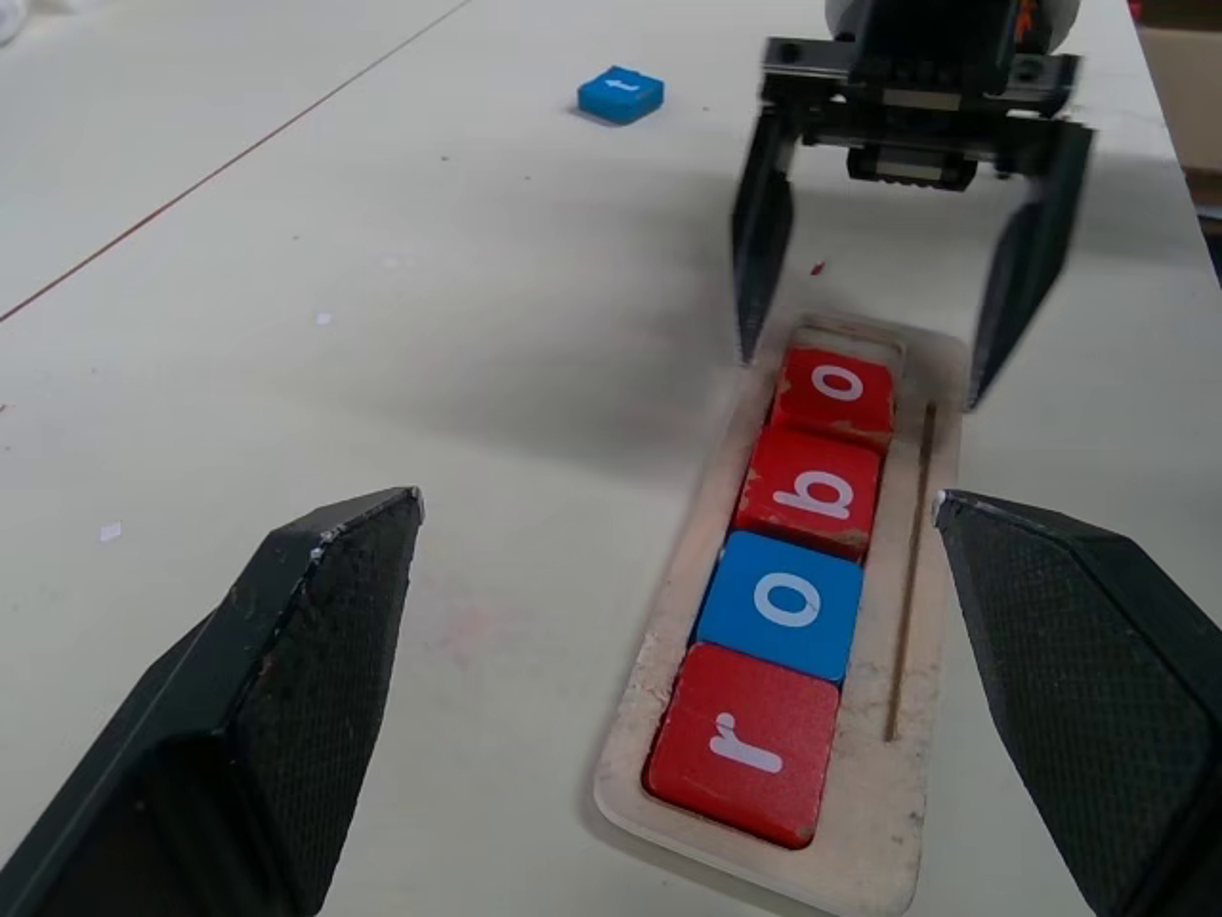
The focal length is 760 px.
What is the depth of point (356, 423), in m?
0.219
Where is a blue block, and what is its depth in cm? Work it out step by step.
Pixel: (783, 600)
Edge pixels: (712, 582), (855, 626)
Span in the image = sqrt((855 - 712)**2 + (626 - 582)**2) = 150 px
Physical span ~ 3.1 cm
Depth = focal length * physical span / span in the image = 760 * 3.1 / 150 = 15.7 cm
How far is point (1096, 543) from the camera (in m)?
0.076
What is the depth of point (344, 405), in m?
0.224
